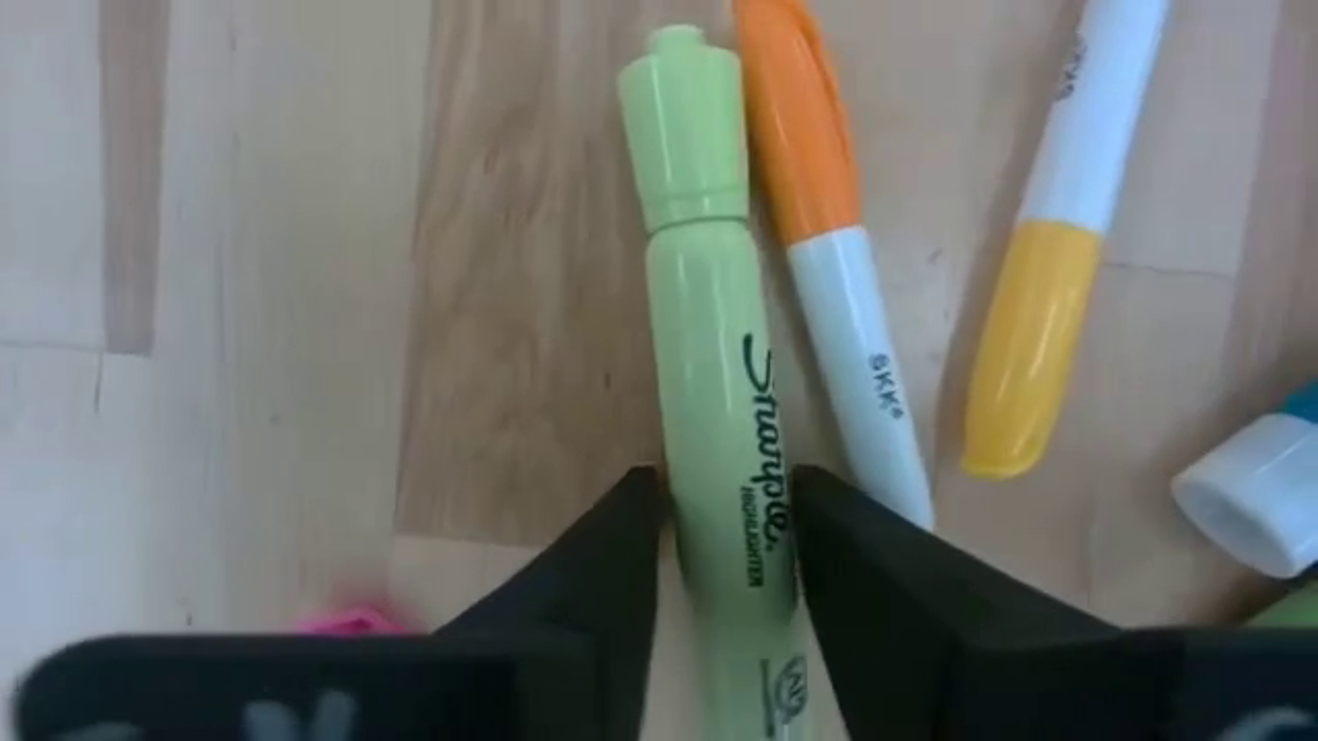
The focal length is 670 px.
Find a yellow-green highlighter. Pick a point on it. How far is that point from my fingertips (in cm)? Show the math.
Where the fingertips would meet: pixel (725, 486), depth ≈ 10.9 cm
Yellow-green highlighter: pixel (680, 85), depth ≈ 9.2 cm
Forward = object depth − fingertip depth = 9.2 − 10.9 = -1.7 cm
Right of the fingertips ≈ -0.8 cm
Down from the fingertips ≈ -5.8 cm
Total distance = √(forward² + right² + down²) = √((-1.7)² + (-0.8)² + (-5.8)²) = 6.1 cm
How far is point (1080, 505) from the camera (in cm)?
10.6
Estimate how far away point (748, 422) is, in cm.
9.2
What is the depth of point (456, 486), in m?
0.110
